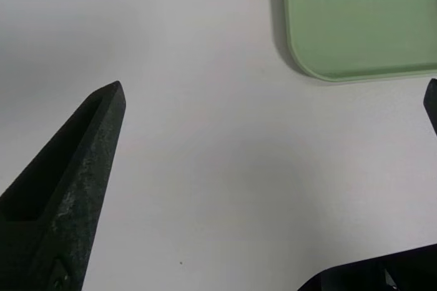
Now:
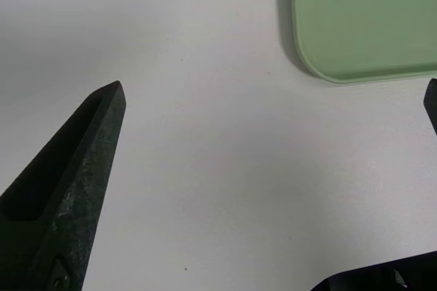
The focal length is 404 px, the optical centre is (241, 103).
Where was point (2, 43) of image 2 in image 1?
[4, 39]
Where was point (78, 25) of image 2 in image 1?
[79, 24]
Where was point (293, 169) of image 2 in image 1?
[286, 165]
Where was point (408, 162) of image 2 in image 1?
[397, 159]
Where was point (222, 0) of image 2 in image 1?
[218, 2]
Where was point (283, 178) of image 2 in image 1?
[276, 174]
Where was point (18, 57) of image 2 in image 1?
[20, 53]
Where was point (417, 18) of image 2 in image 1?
[403, 21]
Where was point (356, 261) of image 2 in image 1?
[347, 257]
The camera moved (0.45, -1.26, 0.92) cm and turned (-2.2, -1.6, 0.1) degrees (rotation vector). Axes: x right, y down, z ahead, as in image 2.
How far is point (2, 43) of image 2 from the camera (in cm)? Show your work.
Match in image 1: (4, 39)
Lens distortion: small
Without the rotation = (4, 39) rotated by (2.2, 1.6, -0.1) degrees = (17, 25)
Disparity in y = 25 − 43 = -18 px
Pixels from centre = 25 − 103 = -78 px
Depth = (focal length × move down − pixels from centre × move ahead) ÷ disparity = (404 × (-1.26) − (-78) × 0.92) ÷ (-18) = (-509.04 − (-71.76)) ÷ (-18) = -437.28 ÷ (-18) = 24.3 cm
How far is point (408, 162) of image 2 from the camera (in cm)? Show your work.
Match in image 1: (397, 159)
Lens distortion: small
Without the rotation = (397, 159) rotated by (2.2, 1.6, -0.1) degrees = (409, 144)
Disparity in y = 144 − 162 = -18 px
Pixels from centre = 144 − 103 = 41 px
Depth = (focal length × move down − pixels from centre × move ahead) ÷ disparity = (404 × (-1.26) − 41 × 0.92) ÷ (-18) = (-509.04 − 37.72) ÷ (-18) = -546.76 ÷ (-18) = 30.4 cm
